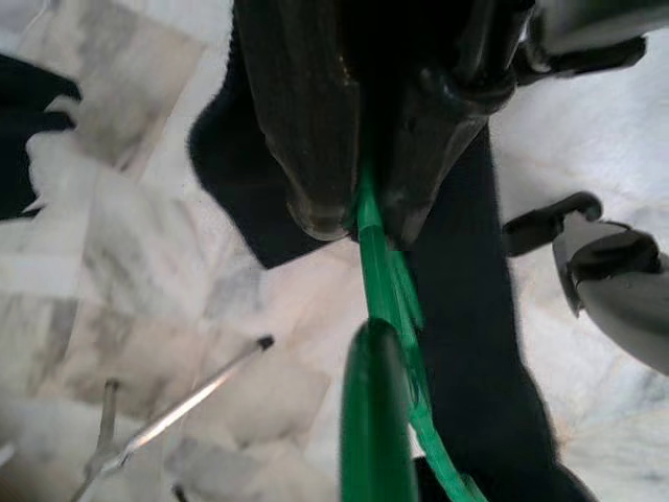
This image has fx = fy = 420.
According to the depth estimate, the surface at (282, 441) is 1.02 meters from the camera.
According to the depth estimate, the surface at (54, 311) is 1.03 meters from the camera.
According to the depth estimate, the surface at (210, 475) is 1.10 meters from the camera.
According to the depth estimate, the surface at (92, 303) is 1.00 meters from the camera.
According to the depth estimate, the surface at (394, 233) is 0.08 meters from the camera.
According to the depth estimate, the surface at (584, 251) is 0.44 meters from the camera.
